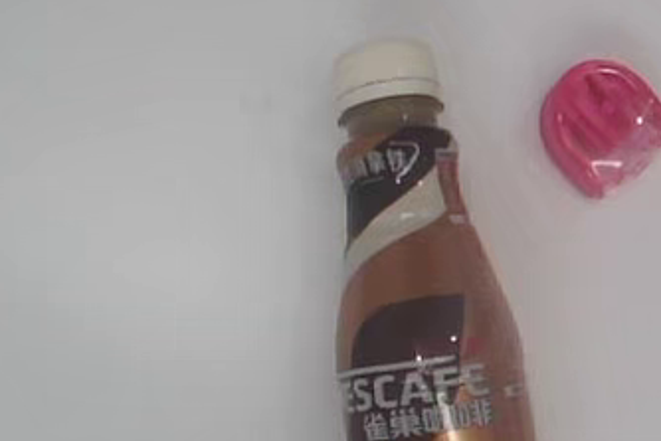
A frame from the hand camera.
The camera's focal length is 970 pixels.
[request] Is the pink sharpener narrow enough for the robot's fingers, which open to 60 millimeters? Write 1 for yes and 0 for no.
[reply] 1
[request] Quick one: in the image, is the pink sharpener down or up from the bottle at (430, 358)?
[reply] up
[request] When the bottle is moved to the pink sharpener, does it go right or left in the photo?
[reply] right
